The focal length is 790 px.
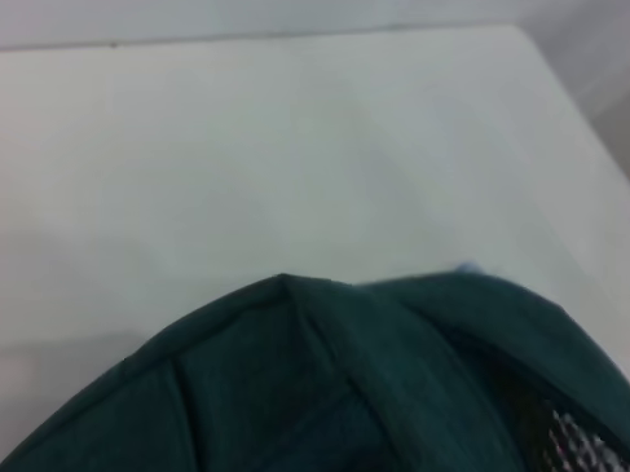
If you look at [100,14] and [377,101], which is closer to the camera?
[100,14]

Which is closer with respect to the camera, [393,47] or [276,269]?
[276,269]

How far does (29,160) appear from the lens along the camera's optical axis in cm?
38.5

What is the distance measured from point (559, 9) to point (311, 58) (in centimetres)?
32.4

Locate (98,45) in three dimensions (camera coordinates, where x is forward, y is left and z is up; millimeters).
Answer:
(445, 122, 107)

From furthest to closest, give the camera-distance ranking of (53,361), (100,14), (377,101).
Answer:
(377,101) → (100,14) → (53,361)

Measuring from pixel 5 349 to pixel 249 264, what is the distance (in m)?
0.152

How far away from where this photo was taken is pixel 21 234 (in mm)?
362

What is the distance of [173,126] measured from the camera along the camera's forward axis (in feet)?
1.515

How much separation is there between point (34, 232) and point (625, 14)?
0.772 metres

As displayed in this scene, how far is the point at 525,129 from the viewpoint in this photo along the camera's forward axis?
759 mm

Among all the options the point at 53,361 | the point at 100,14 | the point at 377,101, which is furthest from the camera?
the point at 377,101

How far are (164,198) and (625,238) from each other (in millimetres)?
522

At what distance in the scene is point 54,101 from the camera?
41.4cm

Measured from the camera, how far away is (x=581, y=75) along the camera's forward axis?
1.087 m

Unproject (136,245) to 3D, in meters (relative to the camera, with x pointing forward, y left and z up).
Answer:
(0.402, 0.092, -0.005)

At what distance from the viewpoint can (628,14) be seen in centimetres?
92.1

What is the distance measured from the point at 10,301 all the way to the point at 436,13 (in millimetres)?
431

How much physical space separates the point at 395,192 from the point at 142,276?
23.7cm

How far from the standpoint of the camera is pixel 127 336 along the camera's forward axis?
0.371 metres

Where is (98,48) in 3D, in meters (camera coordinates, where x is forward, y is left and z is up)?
(0.448, 0.123, 0.107)

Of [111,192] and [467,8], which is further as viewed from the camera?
[467,8]

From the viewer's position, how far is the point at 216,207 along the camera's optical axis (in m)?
0.452
